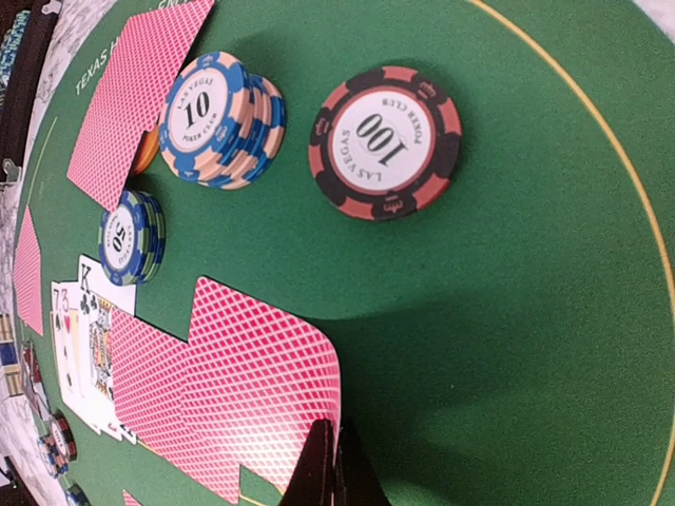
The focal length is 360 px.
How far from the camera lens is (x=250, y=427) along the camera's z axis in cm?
11.2

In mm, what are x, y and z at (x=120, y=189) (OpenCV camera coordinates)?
(-87, -26, 134)

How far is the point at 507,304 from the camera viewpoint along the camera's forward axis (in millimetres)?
77

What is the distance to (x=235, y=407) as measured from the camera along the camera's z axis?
0.377 ft

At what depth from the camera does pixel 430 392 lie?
3.35 inches

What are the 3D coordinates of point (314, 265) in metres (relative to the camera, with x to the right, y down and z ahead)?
(-0.004, 0.004, 0.101)

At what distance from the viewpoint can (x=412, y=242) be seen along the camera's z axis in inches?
3.47

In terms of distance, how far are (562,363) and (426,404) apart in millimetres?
36

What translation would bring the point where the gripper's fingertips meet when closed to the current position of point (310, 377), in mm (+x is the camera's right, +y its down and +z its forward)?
(-6, -15, 7)

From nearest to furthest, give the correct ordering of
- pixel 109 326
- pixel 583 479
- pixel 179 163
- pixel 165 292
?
pixel 583 479, pixel 179 163, pixel 165 292, pixel 109 326

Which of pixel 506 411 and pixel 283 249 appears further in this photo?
pixel 283 249

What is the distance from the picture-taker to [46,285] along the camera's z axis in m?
0.204

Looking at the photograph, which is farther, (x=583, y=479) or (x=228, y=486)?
(x=228, y=486)

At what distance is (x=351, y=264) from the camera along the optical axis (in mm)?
96

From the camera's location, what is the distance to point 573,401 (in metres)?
0.068

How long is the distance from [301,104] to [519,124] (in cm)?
6.3

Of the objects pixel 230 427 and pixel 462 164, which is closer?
pixel 462 164

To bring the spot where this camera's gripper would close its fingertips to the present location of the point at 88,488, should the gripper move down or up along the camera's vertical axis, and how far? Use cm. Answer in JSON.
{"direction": "down", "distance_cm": 13.1}

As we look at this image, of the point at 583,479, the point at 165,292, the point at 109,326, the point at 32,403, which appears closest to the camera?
the point at 583,479

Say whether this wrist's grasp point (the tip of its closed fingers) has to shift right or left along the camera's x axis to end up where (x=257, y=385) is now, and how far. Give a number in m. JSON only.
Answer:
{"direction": "left", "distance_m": 0.024}

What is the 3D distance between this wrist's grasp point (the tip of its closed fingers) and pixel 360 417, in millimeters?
9

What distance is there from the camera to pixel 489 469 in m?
0.077

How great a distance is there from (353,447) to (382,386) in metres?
0.020

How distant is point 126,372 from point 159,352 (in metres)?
0.035

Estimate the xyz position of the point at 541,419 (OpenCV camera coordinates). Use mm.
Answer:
(52, 41, 72)

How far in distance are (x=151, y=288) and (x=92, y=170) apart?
7.5cm

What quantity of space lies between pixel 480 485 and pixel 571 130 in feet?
0.305
